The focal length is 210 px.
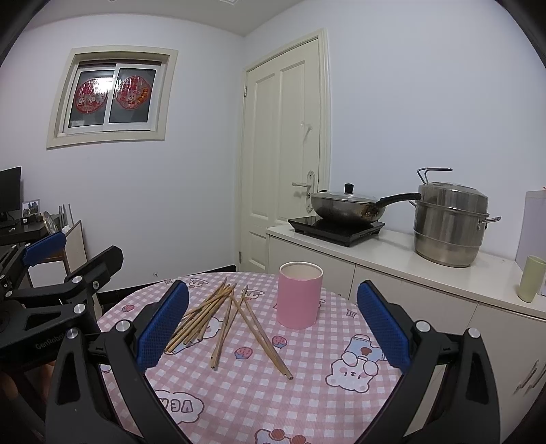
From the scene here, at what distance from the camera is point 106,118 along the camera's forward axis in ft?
3.655

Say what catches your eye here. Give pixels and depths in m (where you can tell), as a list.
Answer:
- white counter (391, 246): 0.656 m
- lidded wok (345, 204): 0.700 m
- steel steamer pot (450, 223): 0.437 m
- pink cup (299, 294): 0.344 m
- pale green cup (531, 278)

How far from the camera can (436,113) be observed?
643 millimetres

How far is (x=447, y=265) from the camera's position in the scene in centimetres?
45.8

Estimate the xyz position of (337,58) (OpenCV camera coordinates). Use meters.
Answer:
(0.399, -1.003, 0.961)

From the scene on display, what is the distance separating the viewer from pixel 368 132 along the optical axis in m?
0.935

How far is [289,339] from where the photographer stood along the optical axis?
33.0cm

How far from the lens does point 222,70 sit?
1.553 m

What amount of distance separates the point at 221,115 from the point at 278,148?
2.250 ft

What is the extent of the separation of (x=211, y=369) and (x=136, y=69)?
204.6 cm

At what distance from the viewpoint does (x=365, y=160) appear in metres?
0.976

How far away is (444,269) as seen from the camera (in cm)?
44.1

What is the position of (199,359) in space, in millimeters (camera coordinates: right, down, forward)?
(-114, 214, 266)

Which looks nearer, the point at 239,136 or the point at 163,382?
the point at 163,382

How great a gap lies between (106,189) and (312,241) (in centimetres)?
148.1

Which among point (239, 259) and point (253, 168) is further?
point (239, 259)

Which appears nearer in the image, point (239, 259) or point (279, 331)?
point (279, 331)

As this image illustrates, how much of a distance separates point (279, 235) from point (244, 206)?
1098mm
